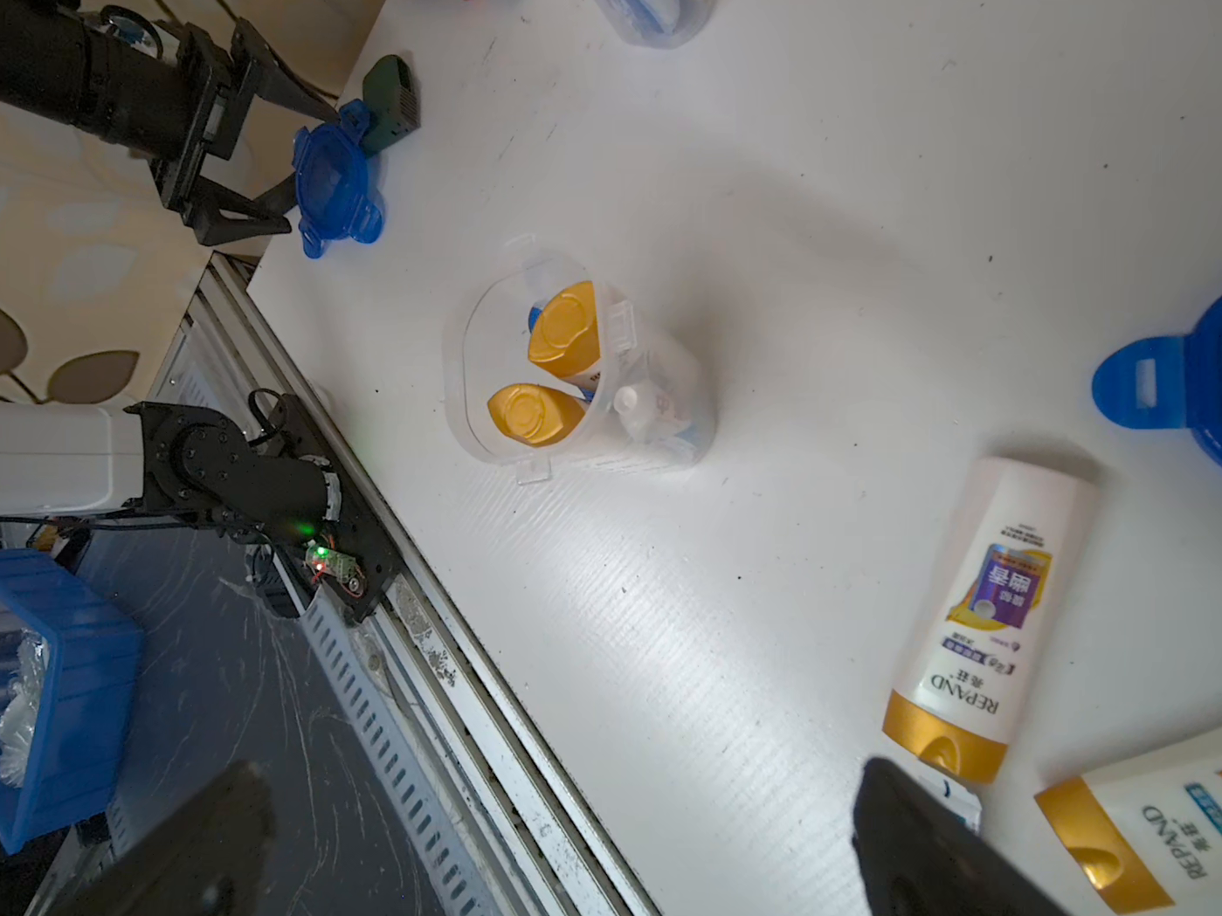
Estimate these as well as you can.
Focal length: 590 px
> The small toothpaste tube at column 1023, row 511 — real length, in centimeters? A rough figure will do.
12 cm
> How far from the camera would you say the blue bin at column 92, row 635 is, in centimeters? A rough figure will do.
57 cm
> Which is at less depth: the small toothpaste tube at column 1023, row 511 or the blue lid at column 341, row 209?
The small toothpaste tube
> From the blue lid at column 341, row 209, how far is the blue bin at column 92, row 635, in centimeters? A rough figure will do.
45 cm
